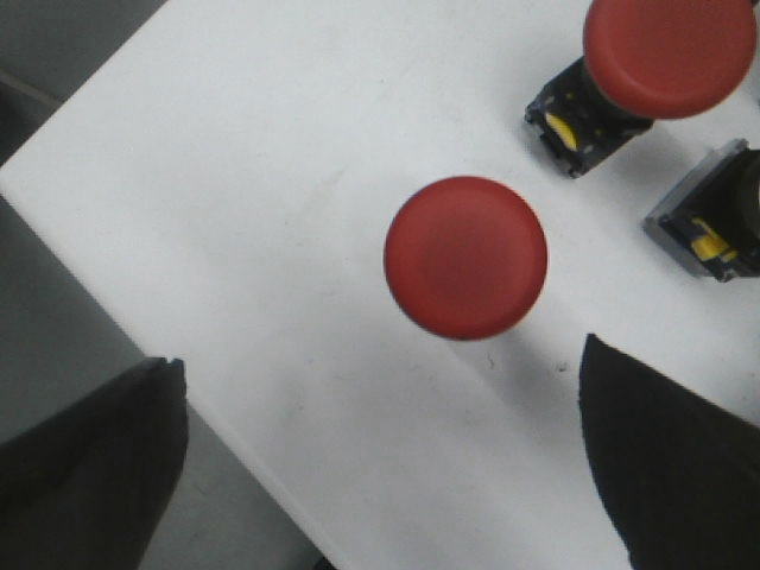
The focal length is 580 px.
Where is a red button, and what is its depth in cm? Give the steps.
Pixel: (466, 244)
Opposite edges: (466, 177), (466, 339)
Apparent size = 339 - 177 = 162 px
Actual size ≈ 3.9 cm
Distance = focal length × actual size / apparent size = 580 × 3.9 / 162 = 14.0 cm
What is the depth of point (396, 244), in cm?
14.1
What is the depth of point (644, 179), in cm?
20.9
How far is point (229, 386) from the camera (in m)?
0.216
